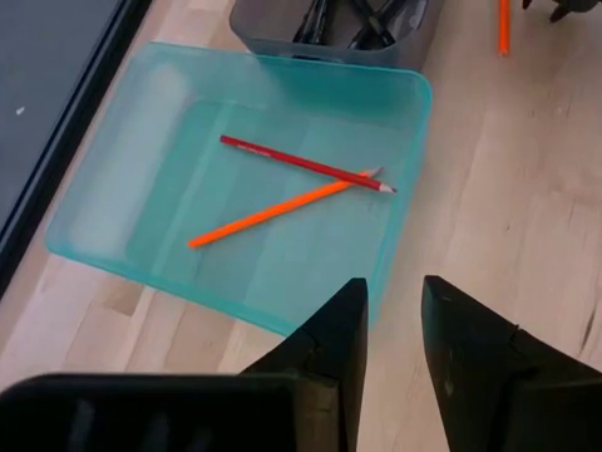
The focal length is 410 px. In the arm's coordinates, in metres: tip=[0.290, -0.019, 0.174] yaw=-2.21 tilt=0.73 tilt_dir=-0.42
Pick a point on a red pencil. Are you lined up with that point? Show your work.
Red pencil: at (302, 163)
Where the gripper would land if lowered straight down: (417, 350)
Offset right in the picture ≈ -0.084 m
Offset up in the picture ≈ 0.150 m
Picture right, in the arm's axes = (cos(yaw), sin(yaw)) = (cos(-2.21), sin(-2.21)) = (-0.597, -0.803)
Picture up, in the arm's axes = (-sin(yaw), cos(yaw)) = (0.803, -0.597)
Move = offset right * picture right + offset up * picture up = -0.084 * (-0.597, -0.803) + 0.150 * (0.803, -0.597) = (0.171, -0.022) m
Goal = tip + move = (0.290, -0.019) + (0.171, -0.022) = (0.461, -0.041) m
Distance to move = sqrt(0.171^2 + (-0.022)^2) = 0.172 m
Lined up (within 0.02 m)? 0.172 >= 0.02, so no
